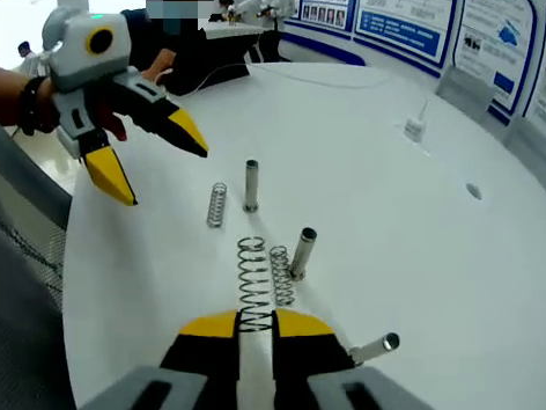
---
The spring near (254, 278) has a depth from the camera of 202 mm.
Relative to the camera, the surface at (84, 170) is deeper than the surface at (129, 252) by 72 mm.
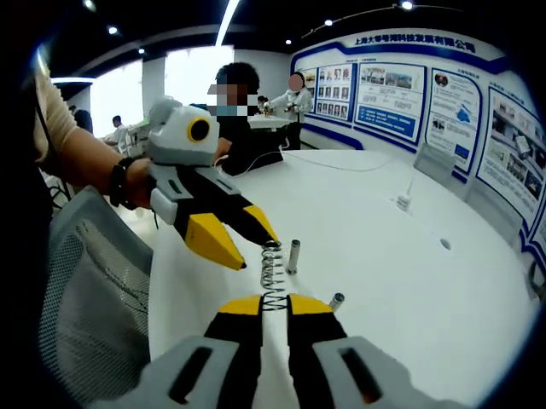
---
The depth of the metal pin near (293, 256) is 226 mm.
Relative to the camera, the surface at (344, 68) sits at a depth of 2163 mm.
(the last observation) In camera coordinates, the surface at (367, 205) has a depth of 411 mm.
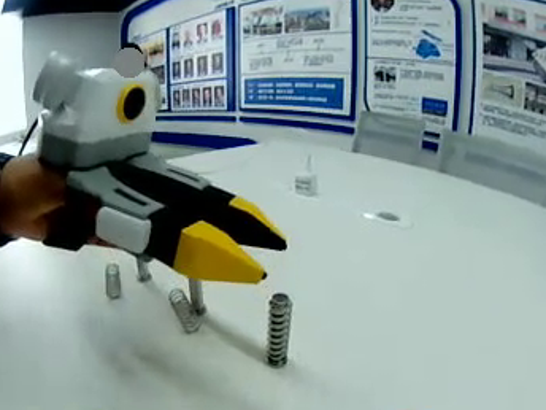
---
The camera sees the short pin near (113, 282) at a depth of 309 mm.
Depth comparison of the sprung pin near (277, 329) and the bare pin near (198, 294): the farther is the bare pin.
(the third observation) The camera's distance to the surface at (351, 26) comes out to 2154 mm.
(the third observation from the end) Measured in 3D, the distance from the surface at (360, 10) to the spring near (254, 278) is 2979 mm.
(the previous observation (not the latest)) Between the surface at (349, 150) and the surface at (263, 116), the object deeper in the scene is the surface at (263, 116).
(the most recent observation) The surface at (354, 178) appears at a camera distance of 794 mm.
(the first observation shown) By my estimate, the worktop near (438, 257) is 229 mm from the camera.
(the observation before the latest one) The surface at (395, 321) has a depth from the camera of 168 mm.
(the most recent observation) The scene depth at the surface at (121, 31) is 4162 mm.
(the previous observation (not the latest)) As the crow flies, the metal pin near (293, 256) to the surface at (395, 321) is 177 mm.
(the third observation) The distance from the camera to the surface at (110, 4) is 3912 mm.
